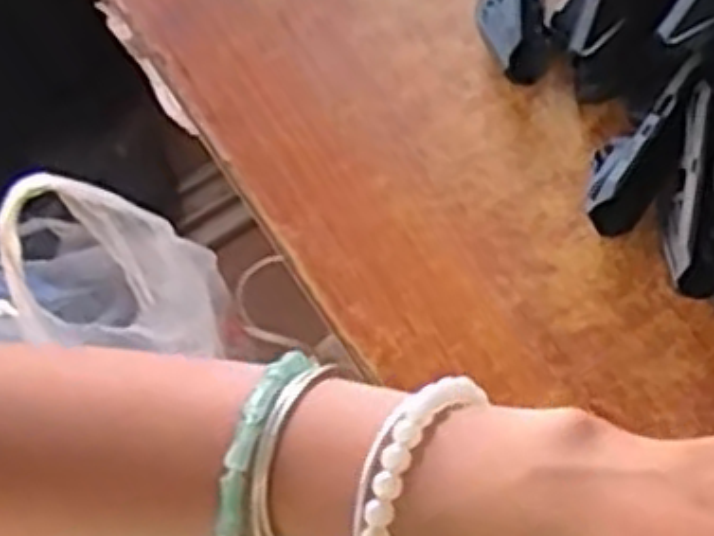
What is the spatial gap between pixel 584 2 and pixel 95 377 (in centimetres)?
20.7

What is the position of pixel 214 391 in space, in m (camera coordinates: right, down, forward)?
(-0.038, 0.035, 0.334)

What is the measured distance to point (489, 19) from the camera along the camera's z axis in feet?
1.373

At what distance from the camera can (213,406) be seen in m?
0.333

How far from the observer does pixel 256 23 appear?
1.490 feet

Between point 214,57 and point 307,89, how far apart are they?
4.0 cm

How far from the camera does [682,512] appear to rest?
26.6 centimetres

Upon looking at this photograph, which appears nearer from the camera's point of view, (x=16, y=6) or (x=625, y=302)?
(x=625, y=302)

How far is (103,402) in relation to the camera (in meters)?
0.333

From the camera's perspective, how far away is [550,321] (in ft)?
1.220

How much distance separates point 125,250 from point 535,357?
0.453 m

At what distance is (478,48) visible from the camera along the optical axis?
0.428 metres

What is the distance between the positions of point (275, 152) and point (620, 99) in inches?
4.99

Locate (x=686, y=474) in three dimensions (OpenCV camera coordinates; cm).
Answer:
(8.3, 5.3, 27.4)

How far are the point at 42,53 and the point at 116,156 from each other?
123 mm

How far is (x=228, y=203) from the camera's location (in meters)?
1.122

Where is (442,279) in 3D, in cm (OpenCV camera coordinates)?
(3.0, 0.4, 39.1)

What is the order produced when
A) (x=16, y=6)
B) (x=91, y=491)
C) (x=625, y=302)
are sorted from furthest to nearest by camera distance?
1. (x=16, y=6)
2. (x=625, y=302)
3. (x=91, y=491)

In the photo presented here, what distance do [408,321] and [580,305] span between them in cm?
5.9

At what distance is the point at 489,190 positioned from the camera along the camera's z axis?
0.402m

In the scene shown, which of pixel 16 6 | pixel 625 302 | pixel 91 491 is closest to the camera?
pixel 91 491
